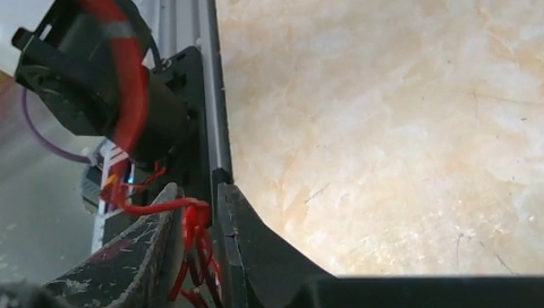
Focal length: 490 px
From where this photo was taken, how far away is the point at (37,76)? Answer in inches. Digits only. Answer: 11.6
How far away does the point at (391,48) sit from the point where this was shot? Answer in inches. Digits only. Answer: 13.5
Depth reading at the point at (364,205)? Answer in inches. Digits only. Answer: 11.5
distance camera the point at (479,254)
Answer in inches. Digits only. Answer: 9.7
